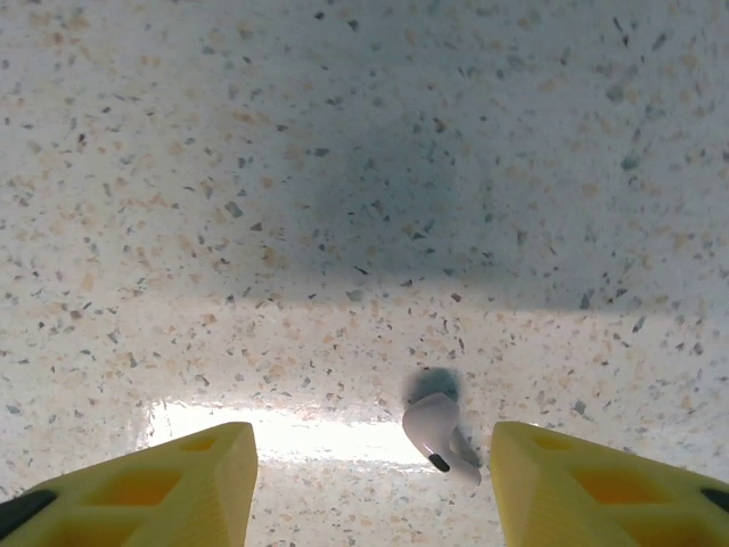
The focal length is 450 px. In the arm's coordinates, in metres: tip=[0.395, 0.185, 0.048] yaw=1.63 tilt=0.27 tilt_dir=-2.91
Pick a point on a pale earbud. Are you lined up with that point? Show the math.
Pale earbud: at (439, 431)
Where the gripper would land: (378, 374)
Offset right in the picture: about 0.017 m
Offset up in the picture: about -0.013 m
Picture right, in the arm's axes = (cos(yaw), sin(yaw)) = (cos(1.63), sin(1.63)) = (-0.059, 0.998)
Picture up, in the arm's axes = (-sin(yaw), cos(yaw)) = (-0.998, -0.059)
Move = offset right * picture right + offset up * picture up = 0.017 * (-0.059, 0.998) + (-0.013) * (-0.998, -0.059) = (0.012, 0.018) m
Goal = tip + move = (0.395, 0.185) + (0.012, 0.018) = (0.407, 0.203) m
Length of the move = sqrt(0.012^2 + 0.018^2) = 0.022 m
Lined up (within 0.02 m)? 0.022 >= 0.02, so no
